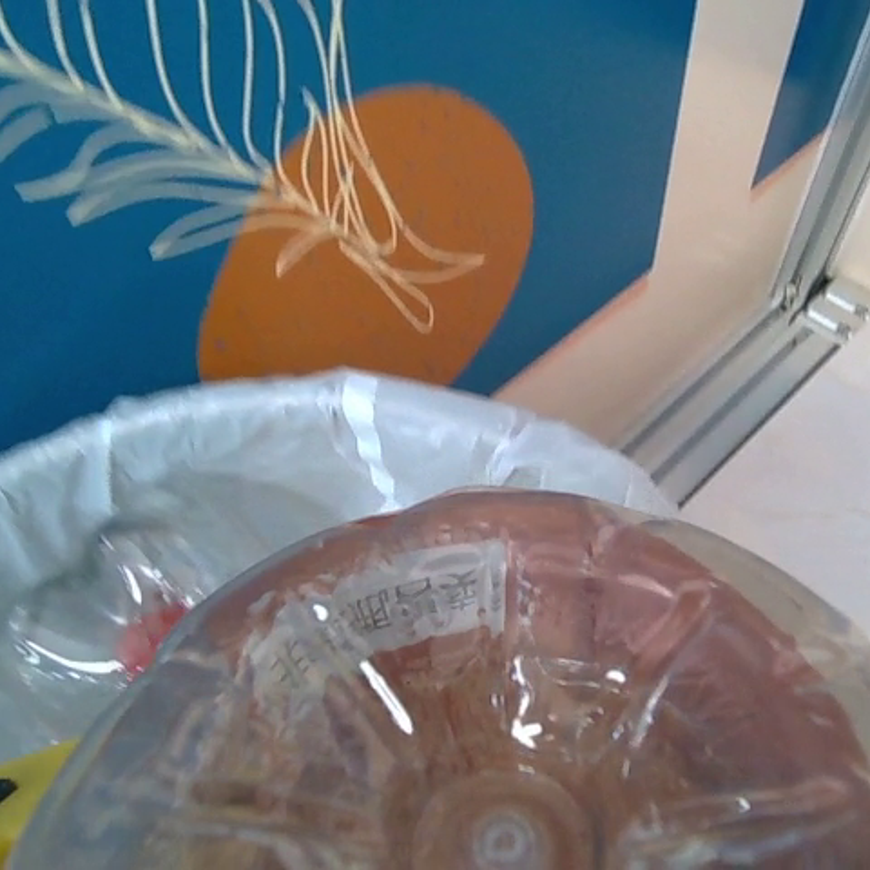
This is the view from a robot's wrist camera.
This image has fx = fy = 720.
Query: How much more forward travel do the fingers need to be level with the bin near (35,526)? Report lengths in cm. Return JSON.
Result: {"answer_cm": 9.7}
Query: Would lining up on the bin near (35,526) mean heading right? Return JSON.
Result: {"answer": false}
